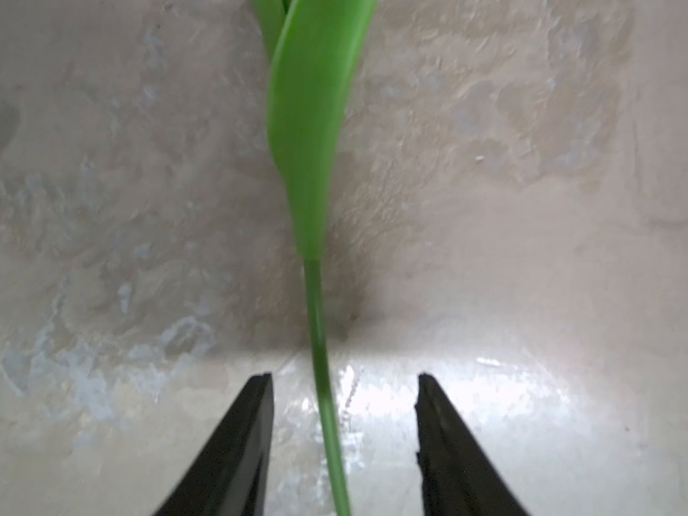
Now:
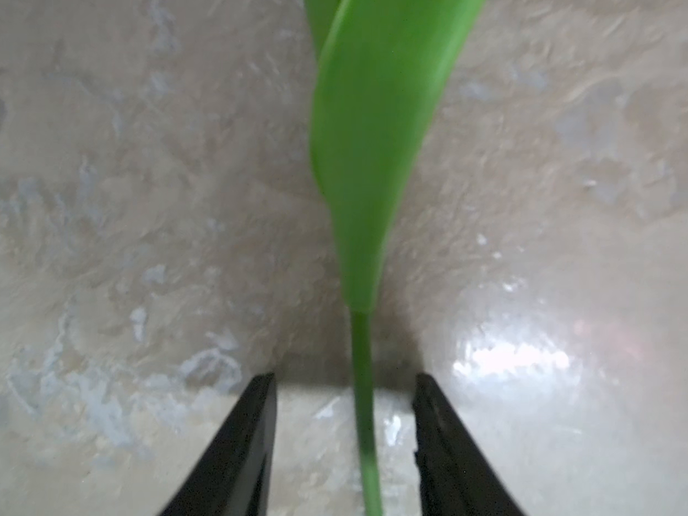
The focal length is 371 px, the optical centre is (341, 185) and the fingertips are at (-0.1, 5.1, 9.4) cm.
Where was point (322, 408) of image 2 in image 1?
[286, 364]
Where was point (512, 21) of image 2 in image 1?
[411, 42]
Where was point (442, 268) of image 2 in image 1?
[376, 231]
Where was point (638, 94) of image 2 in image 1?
[505, 91]
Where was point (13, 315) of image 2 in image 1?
[10, 299]
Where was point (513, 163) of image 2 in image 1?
[422, 145]
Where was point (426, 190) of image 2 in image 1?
[360, 169]
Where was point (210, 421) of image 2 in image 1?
[187, 387]
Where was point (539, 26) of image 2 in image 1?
[431, 45]
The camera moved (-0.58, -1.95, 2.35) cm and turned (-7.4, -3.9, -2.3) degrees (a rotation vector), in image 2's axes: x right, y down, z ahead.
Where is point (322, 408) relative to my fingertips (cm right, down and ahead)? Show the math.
Match in image 1: (286, 364)
Lens distortion: small
Corrected for the turn = (286, 364) rotated by (7.4, 3.9, 2.3) degrees = (308, 305)
Parallax in y = 305 − 408 = -103 px
Pixels from centre = 305 − 185 = 120 px
Depth = (focal length × move down − pixels from centre × move ahead) ÷ parallax = (371 × (-1.95) − 120 × 2.35) ÷ (-103) = (-723.45 − 282) ÷ (-103) = -1005.45 ÷ (-103) = 9.8 cm
Right of the camera ≈ -0.5 cm
Down from the camera ≈ 5.6 cm
From the fingertips = (right, down, depth) − fingertips = (-0.5, 5.6, 9.8) − (-0.1, 5.1, 9.4) = (-0.4, 0.5, 0.4) cm
Between the fingers? yes
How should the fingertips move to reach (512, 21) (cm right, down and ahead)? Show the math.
Match in image 1: (411, 42)
Lens distortion: small
Corrected for the turn = (411, 42) rotated by (7.4, 3.9, 2.3) degrees = (450, -15)
Parallax in x = 450 − 512 = -62 px
Pixels from centre = 450 − 341 = 109 px
Depth = (focal length × move right − pixels from centre × move ahead) ÷ parallax = (371 × (-0.58) − 109 × 2.35) ÷ (-62) = (-215.18 − 256.15) ÷ (-62) = -471.33 ÷ (-62) = 7.6 cm
Right of the camera ≈ 3.5 cm
Down from the camera ≈ -3.2 cm
From the fingertips = (right, down, depth) − fingertips = (3.5, -3.2, 7.6) − (-0.1, 5.1, 9.4) = (3.6, -8.3, -1.8) cm
Between the fingers? no
